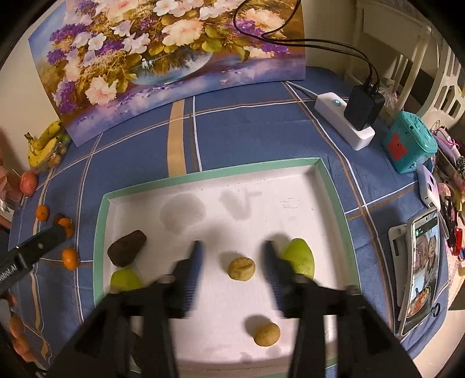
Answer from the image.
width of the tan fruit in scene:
2.5 centimetres
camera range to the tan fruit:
15.6 centimetres
